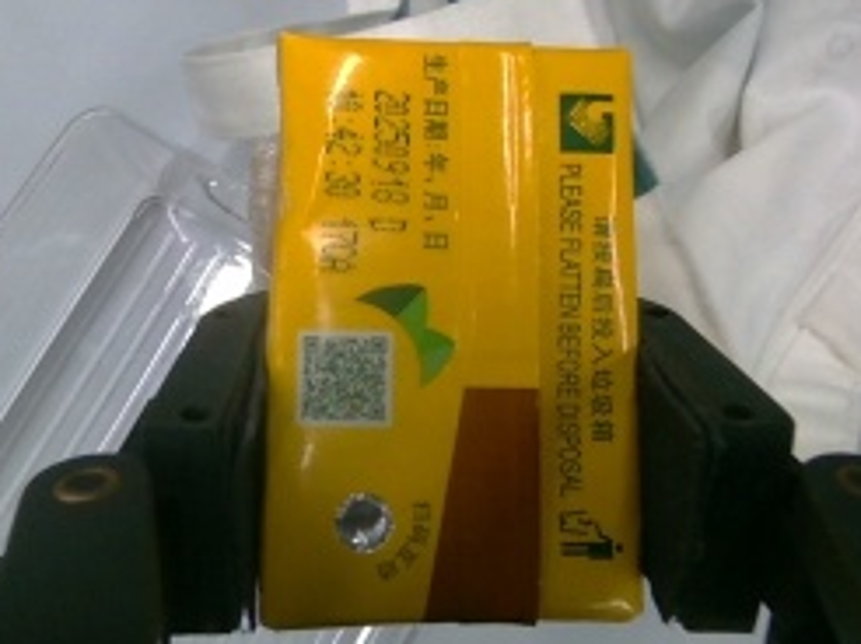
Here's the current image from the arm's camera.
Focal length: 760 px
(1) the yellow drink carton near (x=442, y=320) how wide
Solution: 41 mm
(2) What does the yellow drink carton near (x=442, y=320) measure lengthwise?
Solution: 64 mm
